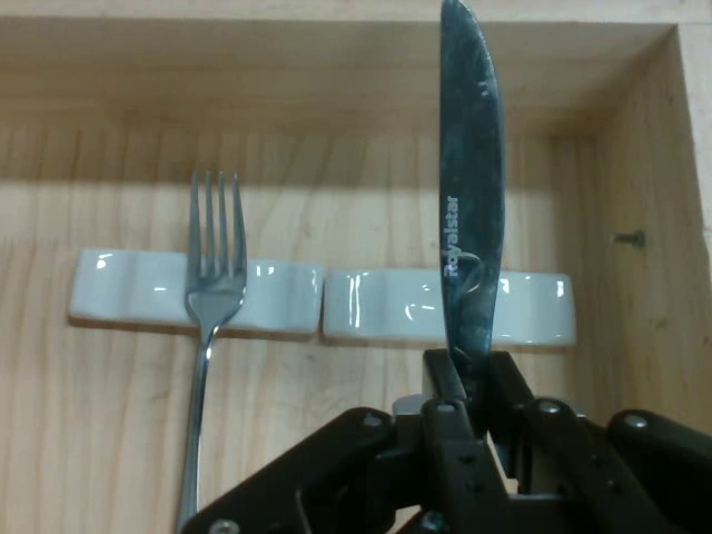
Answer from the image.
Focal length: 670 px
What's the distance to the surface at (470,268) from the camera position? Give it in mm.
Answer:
178 mm
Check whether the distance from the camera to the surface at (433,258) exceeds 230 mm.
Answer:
Yes
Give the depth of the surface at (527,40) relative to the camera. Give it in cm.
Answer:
26 cm
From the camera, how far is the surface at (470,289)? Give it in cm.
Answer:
18 cm
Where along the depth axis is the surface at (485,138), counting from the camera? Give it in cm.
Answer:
17 cm
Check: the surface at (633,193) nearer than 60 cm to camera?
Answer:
Yes
